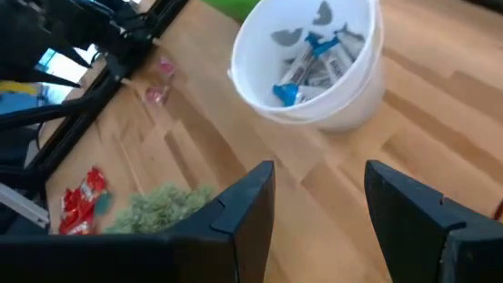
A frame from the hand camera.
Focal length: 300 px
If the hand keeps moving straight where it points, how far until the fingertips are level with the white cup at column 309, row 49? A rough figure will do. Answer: The approach-axis offset between the TCP and the white cup at column 309, row 49 is 27 centimetres.
